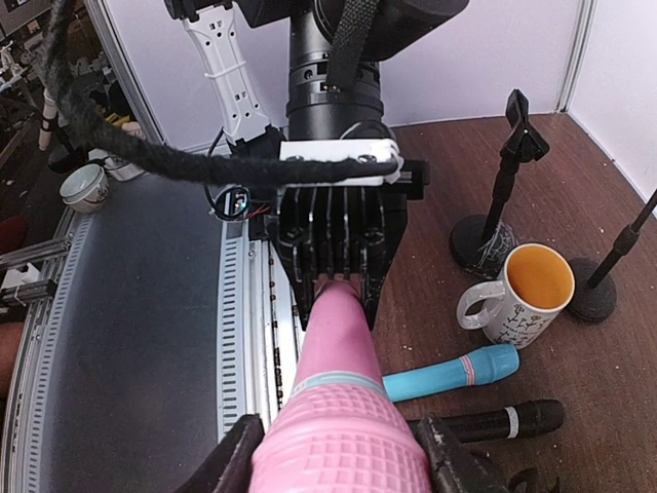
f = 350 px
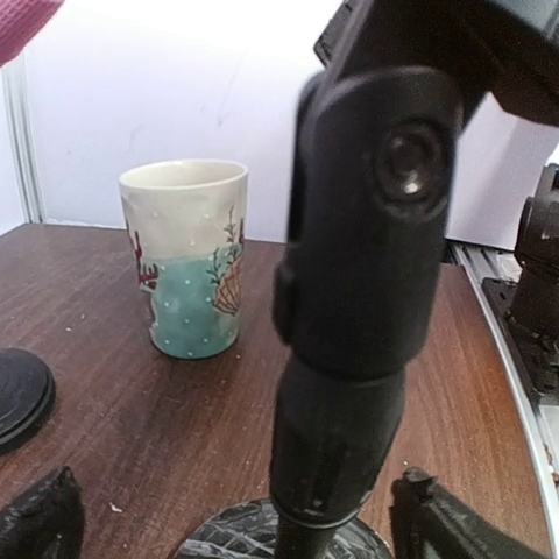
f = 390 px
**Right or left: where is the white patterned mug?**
Left

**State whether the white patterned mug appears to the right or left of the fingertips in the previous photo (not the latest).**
Right

